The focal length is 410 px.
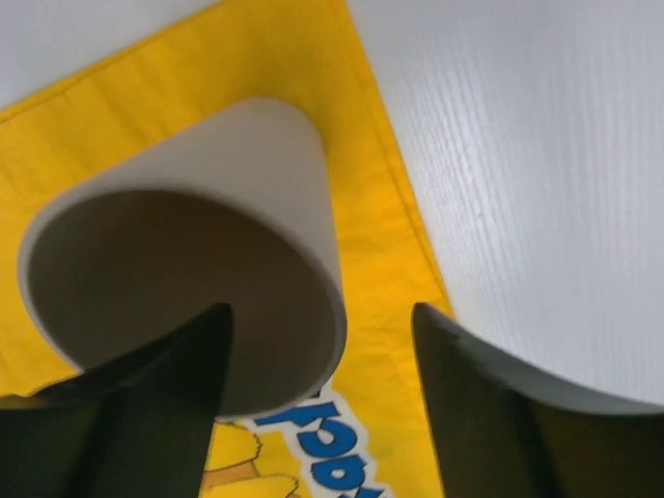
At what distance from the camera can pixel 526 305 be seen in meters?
0.256

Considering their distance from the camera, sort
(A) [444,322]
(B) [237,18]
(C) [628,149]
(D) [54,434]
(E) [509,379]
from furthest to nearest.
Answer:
(C) [628,149] → (B) [237,18] → (A) [444,322] → (E) [509,379] → (D) [54,434]

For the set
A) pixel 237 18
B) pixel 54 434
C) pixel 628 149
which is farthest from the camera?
pixel 628 149

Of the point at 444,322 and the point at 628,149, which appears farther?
the point at 628,149

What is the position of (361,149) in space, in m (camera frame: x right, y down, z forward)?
(0.016, -0.055, 0.218)

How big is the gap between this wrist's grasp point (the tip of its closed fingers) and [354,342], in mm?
130

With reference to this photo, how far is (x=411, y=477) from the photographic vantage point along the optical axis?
32.8 cm

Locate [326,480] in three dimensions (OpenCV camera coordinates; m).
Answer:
(-0.005, 0.188, 0.332)

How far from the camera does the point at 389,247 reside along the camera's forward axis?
24.1cm

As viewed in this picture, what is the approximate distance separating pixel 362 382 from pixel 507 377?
21.4 centimetres

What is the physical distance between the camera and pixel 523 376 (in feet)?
0.274

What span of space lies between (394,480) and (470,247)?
213mm

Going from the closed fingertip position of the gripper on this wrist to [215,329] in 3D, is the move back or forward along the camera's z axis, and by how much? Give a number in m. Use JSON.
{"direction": "back", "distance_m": 0.025}

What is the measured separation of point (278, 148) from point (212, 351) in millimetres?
76

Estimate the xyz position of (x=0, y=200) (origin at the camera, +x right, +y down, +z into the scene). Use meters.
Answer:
(-0.193, -0.030, 0.234)

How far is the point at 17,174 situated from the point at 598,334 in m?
0.369

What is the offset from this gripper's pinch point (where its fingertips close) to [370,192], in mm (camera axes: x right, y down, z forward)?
(26, -54, 78)

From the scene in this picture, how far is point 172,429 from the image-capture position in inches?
3.60

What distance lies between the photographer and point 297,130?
0.187 metres

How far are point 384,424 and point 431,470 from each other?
0.065m

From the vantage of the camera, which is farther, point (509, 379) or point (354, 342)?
point (354, 342)

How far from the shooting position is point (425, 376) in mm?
132

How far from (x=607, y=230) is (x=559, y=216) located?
31 mm

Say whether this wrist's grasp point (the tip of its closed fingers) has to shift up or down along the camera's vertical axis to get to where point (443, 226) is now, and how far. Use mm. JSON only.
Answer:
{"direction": "up", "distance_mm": 35}

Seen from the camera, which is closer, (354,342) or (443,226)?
(443,226)

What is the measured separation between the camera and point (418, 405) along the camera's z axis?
0.962 feet

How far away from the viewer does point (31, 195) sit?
0.762 feet
